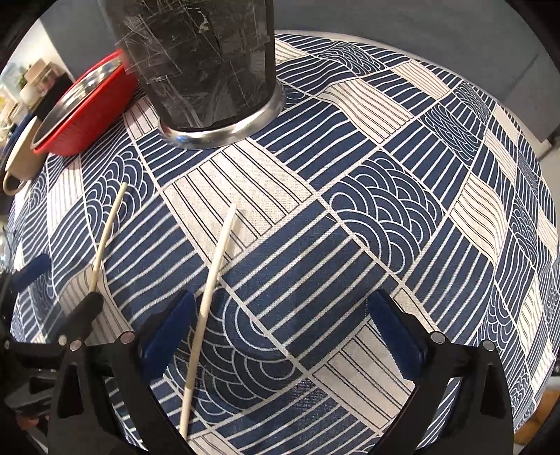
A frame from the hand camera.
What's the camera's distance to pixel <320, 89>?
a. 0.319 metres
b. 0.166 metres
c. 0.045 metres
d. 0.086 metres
b.
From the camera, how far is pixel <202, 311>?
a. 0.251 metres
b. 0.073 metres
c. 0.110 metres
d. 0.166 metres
c.
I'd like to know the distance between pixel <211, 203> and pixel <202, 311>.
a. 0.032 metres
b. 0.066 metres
b.
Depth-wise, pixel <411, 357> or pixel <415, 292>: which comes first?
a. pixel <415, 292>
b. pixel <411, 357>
b.
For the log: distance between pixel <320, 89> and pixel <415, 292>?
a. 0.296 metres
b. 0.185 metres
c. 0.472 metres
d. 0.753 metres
b.
